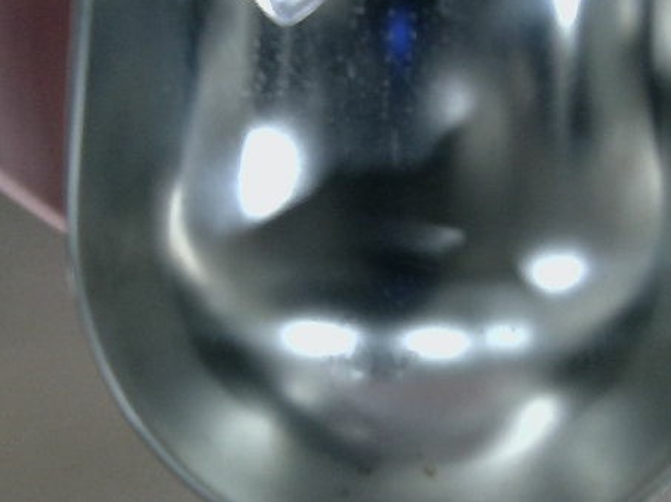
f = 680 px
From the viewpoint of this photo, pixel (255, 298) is 9.9 cm away.
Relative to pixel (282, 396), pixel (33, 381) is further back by 13.2 cm.
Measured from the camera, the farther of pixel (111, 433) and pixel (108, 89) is pixel (111, 433).
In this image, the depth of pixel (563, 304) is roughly 9.8 cm.
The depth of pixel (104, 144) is 9.4 cm.
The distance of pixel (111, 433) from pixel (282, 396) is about 17.1 cm.
